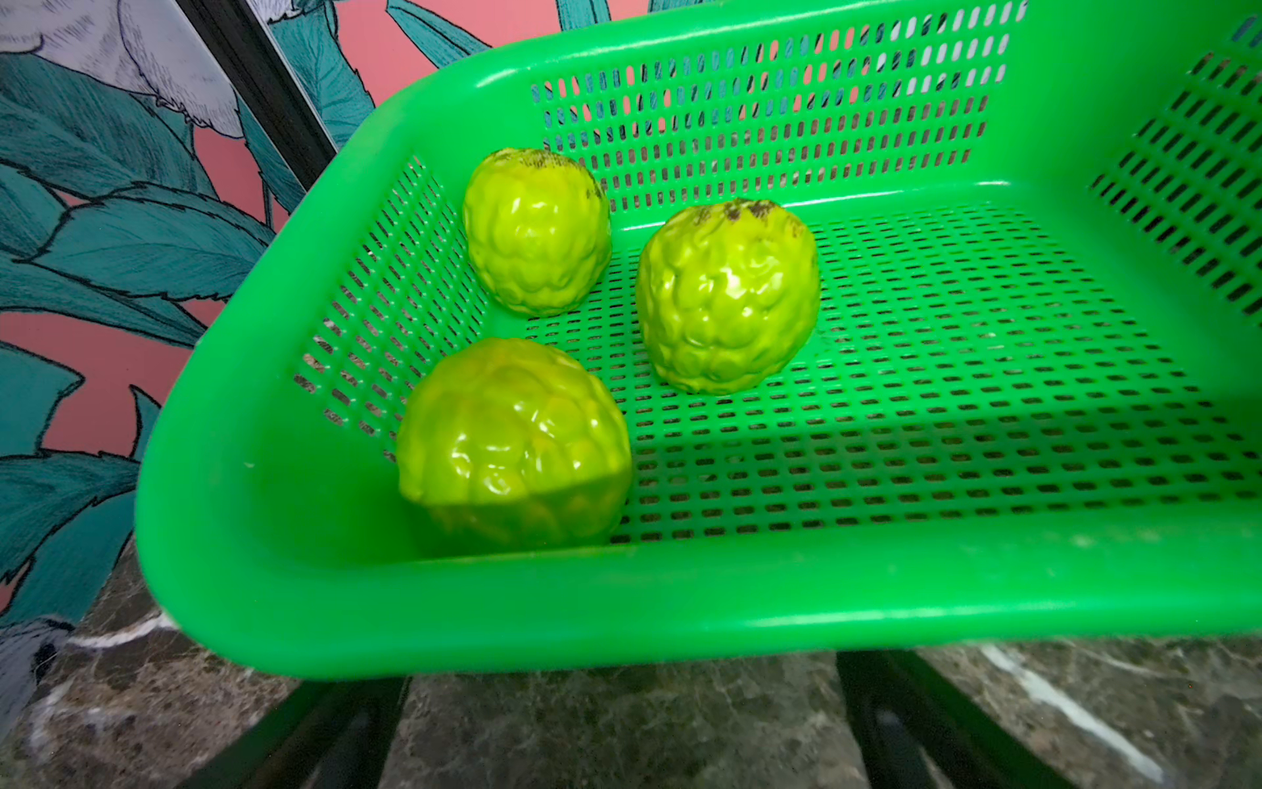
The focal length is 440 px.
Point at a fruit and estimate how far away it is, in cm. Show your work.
Position in the image: (729, 261)
Opposite edges: (638, 311), (819, 281)
Apparent size = √((819 - 638)² + (311 - 281)²) = 183 px
Physical size ≈ 6.9 cm
Distance from the camera = focal length × physical size / apparent size = 440 × 6.9 / 183 = 16.6 cm
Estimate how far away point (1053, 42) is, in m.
0.213
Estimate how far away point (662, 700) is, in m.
0.137
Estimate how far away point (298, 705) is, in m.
0.069
